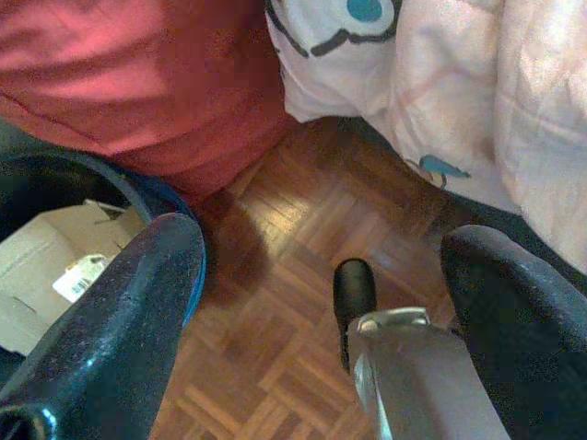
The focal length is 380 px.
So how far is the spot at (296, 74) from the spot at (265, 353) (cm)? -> Roughly 47.7 centimeters
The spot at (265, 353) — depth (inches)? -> Roughly 25.6 inches
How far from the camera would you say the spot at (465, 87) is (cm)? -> Roughly 24.3 centimeters
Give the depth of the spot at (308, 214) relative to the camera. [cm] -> Roughly 64.7 centimeters
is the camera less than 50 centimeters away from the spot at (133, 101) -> Yes
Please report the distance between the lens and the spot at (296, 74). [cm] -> Roughly 37.3 centimeters
